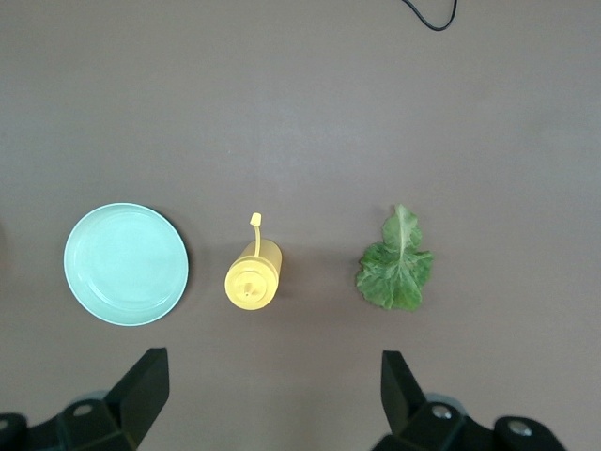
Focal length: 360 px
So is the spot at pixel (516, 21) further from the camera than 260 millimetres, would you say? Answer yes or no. yes
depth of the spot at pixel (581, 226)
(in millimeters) 583
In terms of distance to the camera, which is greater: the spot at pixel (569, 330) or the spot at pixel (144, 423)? spot at pixel (569, 330)
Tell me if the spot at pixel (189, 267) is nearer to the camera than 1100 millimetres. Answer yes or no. yes
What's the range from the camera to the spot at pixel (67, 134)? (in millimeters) 577
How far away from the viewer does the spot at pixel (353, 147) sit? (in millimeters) 574
